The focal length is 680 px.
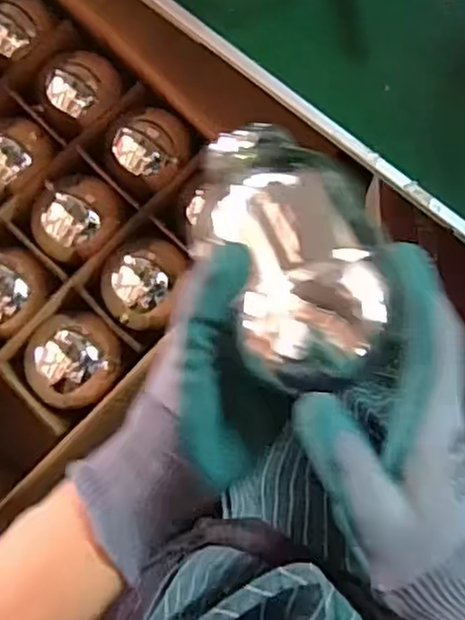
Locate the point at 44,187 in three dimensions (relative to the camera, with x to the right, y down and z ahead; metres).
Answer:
(-0.205, -0.138, 0.761)

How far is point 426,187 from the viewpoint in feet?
1.682

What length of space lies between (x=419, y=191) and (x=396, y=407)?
0.218 metres

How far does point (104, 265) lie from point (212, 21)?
31.6cm

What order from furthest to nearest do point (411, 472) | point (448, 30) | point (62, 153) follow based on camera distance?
1. point (62, 153)
2. point (448, 30)
3. point (411, 472)

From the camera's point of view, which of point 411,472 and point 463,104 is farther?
point 463,104

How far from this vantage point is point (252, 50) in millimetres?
536

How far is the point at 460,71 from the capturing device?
0.496 metres

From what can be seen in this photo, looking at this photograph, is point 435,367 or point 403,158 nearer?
point 435,367

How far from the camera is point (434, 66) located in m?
0.498

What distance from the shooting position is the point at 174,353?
35.4cm

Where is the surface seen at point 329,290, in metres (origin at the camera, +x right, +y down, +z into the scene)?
(0.050, -0.011, 0.349)

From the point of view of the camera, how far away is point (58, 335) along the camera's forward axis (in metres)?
0.763

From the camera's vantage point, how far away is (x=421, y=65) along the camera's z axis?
498 mm

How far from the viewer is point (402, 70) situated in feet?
1.640

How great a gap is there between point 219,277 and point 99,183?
0.459m

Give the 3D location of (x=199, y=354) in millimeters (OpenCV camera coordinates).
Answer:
(-15, 20, 351)

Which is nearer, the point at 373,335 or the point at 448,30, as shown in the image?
the point at 373,335

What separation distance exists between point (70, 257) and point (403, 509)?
538 mm

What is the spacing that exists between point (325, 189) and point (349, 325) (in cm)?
7.8

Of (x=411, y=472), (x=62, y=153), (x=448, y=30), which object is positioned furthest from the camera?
(x=62, y=153)

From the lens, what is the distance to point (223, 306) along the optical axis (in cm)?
34.6

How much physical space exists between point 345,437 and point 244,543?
0.159 meters
